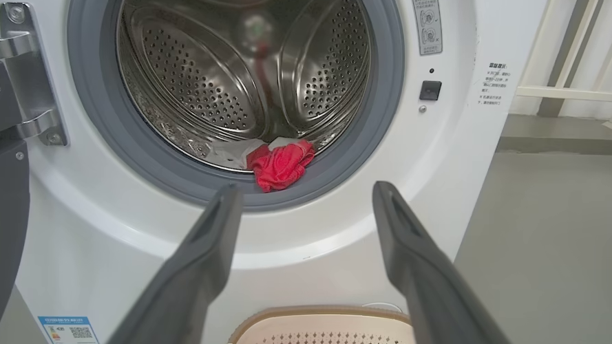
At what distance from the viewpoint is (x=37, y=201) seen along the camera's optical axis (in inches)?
14.51

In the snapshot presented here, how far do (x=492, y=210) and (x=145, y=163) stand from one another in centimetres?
91.9

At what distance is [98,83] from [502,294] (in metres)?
0.800

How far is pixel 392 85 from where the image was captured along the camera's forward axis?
34.6cm

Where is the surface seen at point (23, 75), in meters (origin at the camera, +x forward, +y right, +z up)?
(0.290, -0.248, 0.085)

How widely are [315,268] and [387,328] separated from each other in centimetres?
14.7

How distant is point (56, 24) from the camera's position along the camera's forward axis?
0.289 meters

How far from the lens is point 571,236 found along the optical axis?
2.864ft

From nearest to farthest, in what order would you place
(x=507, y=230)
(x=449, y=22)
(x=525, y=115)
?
(x=449, y=22) < (x=507, y=230) < (x=525, y=115)

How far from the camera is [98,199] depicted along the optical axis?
38.8 cm

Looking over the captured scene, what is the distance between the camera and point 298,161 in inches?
17.22

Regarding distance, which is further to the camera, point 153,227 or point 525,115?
point 525,115

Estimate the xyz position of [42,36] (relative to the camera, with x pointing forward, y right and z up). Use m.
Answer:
(0.292, -0.234, 0.121)

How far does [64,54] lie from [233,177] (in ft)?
0.739

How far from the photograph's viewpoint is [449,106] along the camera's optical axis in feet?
1.189

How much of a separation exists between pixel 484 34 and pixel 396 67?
8.9 cm

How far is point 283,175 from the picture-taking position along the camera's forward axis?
423 millimetres

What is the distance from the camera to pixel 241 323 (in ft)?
1.513

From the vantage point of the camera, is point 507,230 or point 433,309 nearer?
point 433,309

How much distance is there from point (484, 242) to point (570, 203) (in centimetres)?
40.9

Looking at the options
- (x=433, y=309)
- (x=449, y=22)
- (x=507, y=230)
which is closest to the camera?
(x=433, y=309)

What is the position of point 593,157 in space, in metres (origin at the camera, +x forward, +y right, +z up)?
(1.227, 1.106, 0.053)

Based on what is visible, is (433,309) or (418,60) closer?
(433,309)
